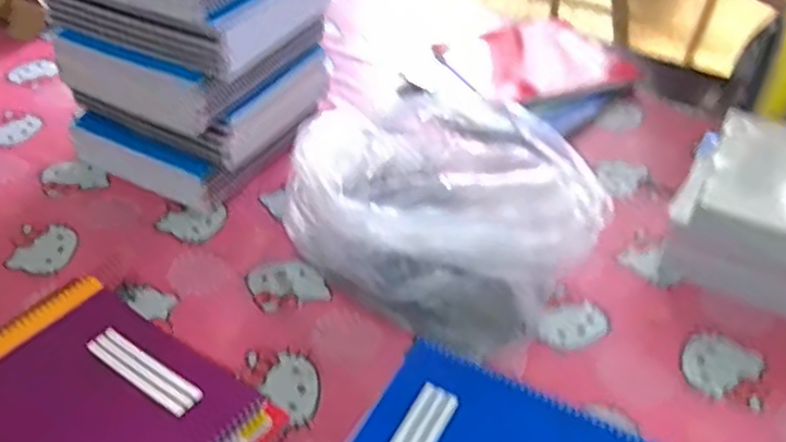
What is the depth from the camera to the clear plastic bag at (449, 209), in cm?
74.1
